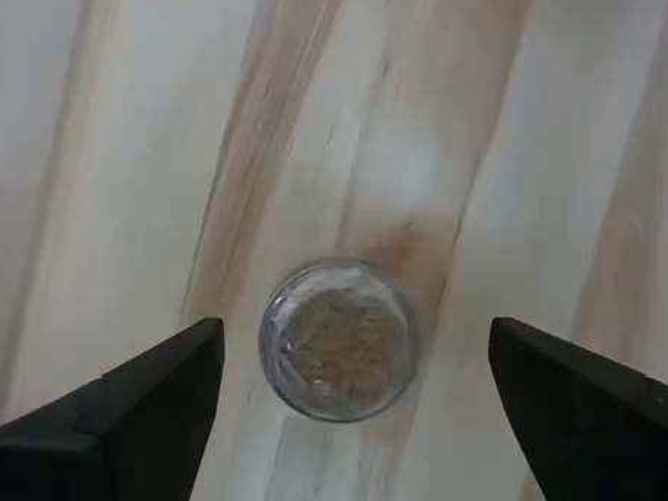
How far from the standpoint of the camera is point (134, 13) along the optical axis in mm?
158

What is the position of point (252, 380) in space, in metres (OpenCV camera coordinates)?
(-0.029, 0.046, 0.168)

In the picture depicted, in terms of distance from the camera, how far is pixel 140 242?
0.163 meters

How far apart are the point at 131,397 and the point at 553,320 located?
0.484 ft

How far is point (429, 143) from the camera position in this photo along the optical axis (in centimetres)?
16.4

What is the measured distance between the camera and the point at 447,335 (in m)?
0.169

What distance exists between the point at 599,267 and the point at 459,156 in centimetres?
6.2

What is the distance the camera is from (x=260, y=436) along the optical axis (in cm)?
16.9

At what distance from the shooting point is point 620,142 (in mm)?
166

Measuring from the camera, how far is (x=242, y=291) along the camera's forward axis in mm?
165

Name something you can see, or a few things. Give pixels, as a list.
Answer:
- pale-lidded jar (338, 339)

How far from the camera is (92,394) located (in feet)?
0.222

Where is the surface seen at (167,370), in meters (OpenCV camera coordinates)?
(-0.027, 0.019, 0.076)

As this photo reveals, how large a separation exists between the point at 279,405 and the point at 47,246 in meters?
0.099

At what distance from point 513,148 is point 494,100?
17 millimetres
